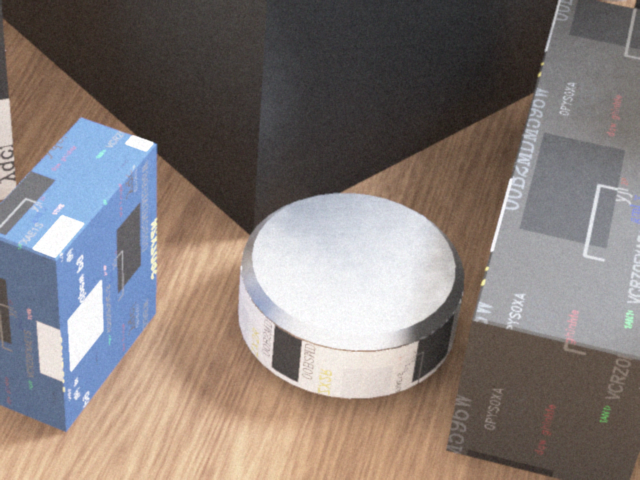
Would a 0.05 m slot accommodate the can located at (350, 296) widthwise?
No.
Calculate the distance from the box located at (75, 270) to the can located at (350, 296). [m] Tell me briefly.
Estimated: 0.108 m.
